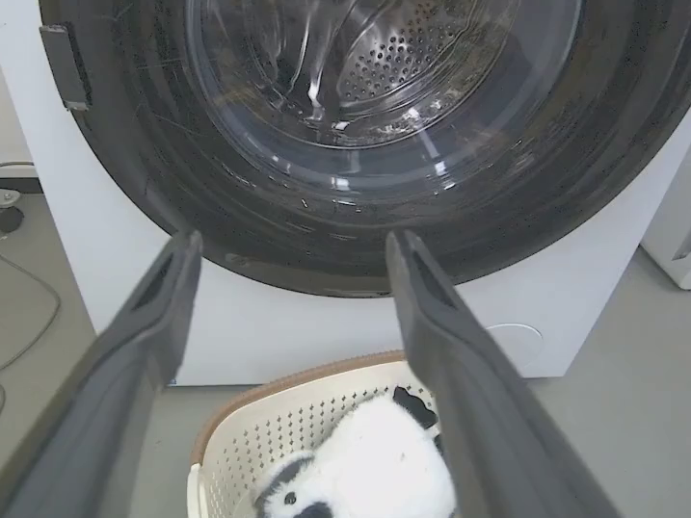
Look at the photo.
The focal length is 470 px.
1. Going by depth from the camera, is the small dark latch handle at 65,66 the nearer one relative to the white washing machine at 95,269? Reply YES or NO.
YES
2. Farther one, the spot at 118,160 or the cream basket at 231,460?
The cream basket at 231,460 sits farther back.
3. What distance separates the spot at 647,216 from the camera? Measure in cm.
The depth is 50.4cm.
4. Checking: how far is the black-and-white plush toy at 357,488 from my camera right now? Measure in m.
0.465m or so.
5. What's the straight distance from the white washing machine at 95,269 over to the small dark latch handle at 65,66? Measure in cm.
roughly 23.7cm
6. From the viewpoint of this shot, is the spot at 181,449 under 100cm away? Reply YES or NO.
YES
